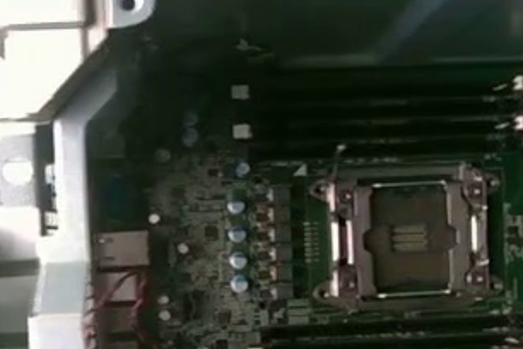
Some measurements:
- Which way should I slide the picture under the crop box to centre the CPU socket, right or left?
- Left
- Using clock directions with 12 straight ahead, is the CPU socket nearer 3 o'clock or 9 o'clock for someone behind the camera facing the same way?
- 3 o'clock
